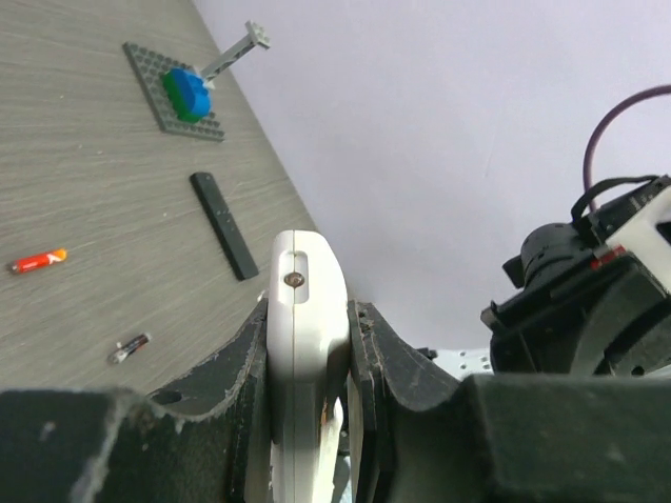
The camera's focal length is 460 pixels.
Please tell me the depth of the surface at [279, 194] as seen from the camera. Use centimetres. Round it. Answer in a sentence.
It's 78 centimetres away.
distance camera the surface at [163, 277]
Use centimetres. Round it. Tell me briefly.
Close to 46 centimetres.
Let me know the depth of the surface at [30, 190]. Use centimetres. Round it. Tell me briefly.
Around 37 centimetres.
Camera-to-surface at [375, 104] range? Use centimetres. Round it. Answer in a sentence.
I'd say 81 centimetres.
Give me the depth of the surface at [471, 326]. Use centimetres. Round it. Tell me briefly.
Roughly 86 centimetres.
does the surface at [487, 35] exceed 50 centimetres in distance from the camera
Yes
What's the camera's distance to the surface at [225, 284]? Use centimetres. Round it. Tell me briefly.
Roughly 55 centimetres from the viewpoint.
